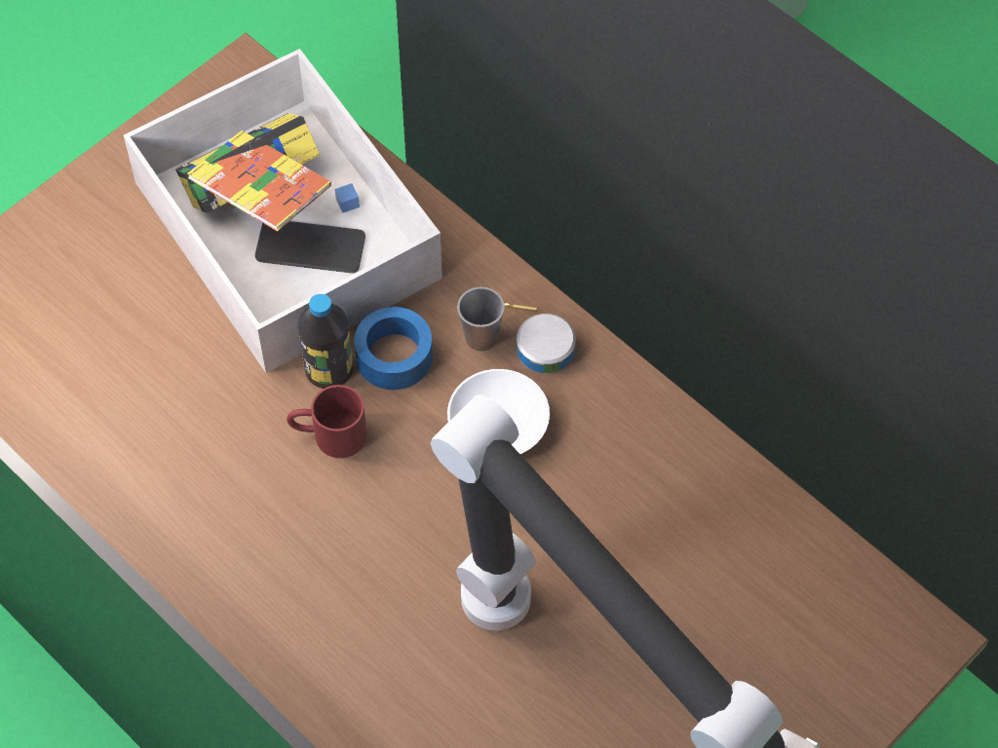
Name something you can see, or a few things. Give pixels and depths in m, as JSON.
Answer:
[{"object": "can", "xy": [546, 343], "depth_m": 2.965}, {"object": "bottle", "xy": [325, 343], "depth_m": 2.858}]

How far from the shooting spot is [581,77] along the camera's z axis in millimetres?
3298

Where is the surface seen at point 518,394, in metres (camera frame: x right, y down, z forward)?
(0.027, 0.030, 2.949)

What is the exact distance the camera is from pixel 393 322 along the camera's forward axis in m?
2.985

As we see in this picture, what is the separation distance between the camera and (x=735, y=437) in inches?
115.26

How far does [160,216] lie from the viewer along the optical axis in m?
3.106

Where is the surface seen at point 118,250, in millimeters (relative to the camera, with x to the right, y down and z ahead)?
(-568, -184, 3086)

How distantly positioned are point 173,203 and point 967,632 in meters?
1.266

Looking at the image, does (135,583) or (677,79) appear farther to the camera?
(677,79)

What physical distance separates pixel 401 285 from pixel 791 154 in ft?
1.962

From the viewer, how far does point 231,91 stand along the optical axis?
10.168ft

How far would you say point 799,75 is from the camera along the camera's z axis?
2851 millimetres

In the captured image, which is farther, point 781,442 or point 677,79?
point 781,442

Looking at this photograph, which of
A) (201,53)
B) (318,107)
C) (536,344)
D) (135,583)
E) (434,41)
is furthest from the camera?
(201,53)

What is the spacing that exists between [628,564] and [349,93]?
1.752 m

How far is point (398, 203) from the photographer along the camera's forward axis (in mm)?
3046

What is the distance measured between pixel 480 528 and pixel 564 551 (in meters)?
0.216

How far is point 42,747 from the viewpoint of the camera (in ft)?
11.713
